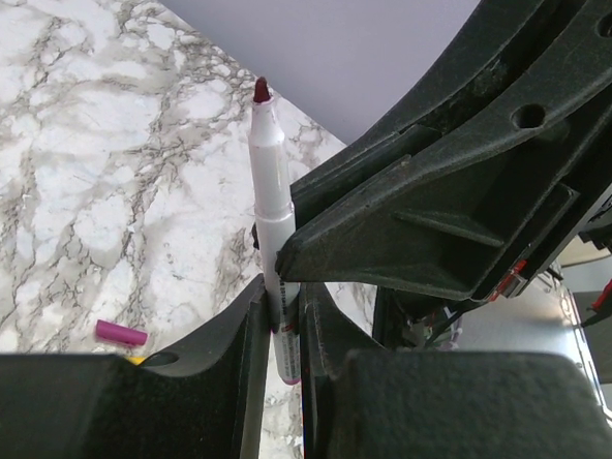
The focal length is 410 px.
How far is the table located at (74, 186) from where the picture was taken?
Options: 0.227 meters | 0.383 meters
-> 0.383 meters
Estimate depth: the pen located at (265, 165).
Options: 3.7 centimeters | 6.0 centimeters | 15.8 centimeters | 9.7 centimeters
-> 9.7 centimeters
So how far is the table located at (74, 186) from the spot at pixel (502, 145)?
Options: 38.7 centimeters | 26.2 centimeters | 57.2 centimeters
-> 38.7 centimeters
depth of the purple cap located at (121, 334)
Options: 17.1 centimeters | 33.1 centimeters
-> 33.1 centimeters
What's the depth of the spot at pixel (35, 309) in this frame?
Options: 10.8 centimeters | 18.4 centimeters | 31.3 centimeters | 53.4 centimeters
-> 31.3 centimeters
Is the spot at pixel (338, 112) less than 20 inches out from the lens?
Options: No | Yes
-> No
